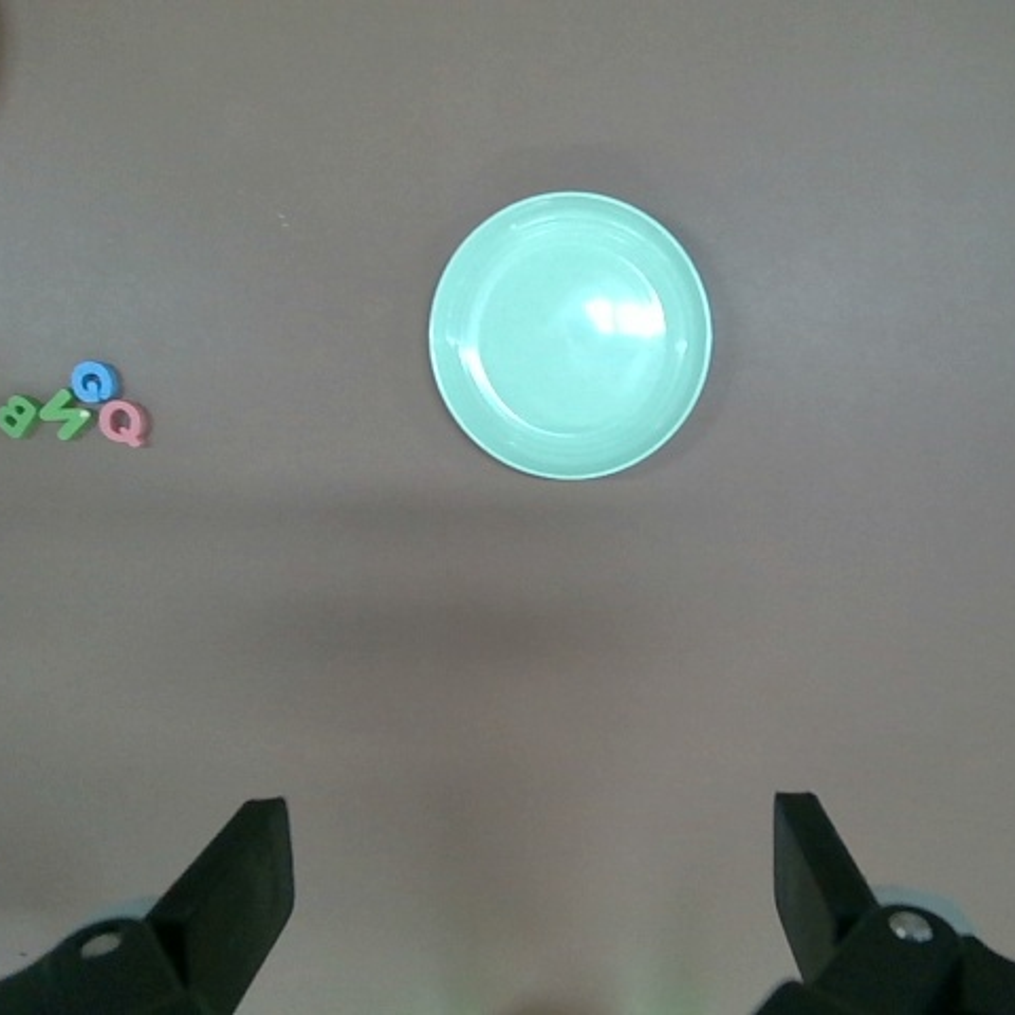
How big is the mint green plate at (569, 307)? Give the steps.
Physical size ≈ 20.0 cm
Edge pixels: (570, 193), (570, 478)
Size in pixels = 478 - 193 = 285 px
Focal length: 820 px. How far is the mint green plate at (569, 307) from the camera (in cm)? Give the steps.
Distance from the camera = focal length · physical size / size in pixels = 820 · 20.0 / 285 = 57.5 cm
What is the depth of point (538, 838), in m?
0.66
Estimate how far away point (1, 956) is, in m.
0.71
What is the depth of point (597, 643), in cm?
63.3
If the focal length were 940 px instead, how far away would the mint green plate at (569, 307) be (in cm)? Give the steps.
Distance from the camera = focal length · physical size / size in pixels = 940 · 20.0 / 285 = 66.0 cm
